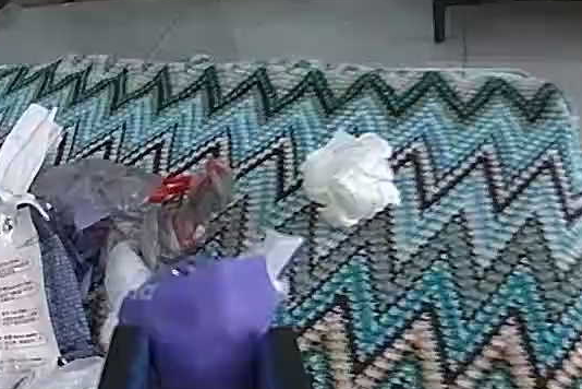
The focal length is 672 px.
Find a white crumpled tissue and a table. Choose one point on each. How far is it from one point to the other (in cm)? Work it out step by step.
White crumpled tissue: pixel (351, 178), depth ≈ 35.3 cm
Table: pixel (432, 310), depth ≈ 30.6 cm
Offset across the image ≈ 7.0 cm
Depth offset = 35.3 - 30.6 = 4.7 cm
Distance = sqrt(offset across the image^2 + depth offset^2) = sqrt(7.0^2 + 4.7^2) = 8.4 cm
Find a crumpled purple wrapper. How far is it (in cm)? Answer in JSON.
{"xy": [209, 331], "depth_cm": 11.9}
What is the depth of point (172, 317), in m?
0.122
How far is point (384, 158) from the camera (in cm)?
36.3
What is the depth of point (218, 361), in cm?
11.6
